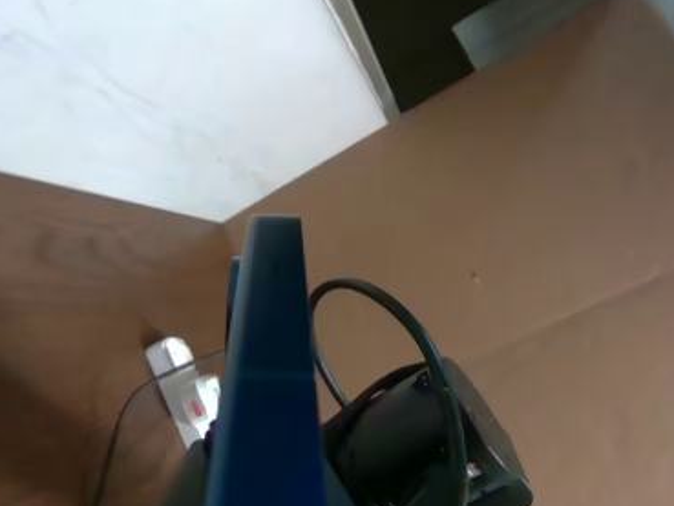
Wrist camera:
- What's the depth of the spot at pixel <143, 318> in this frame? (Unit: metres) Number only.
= 0.688
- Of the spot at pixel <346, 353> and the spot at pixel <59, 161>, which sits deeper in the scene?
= spot at pixel <346, 353>
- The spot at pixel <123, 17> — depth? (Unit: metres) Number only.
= 0.451
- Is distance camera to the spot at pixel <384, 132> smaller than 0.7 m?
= No
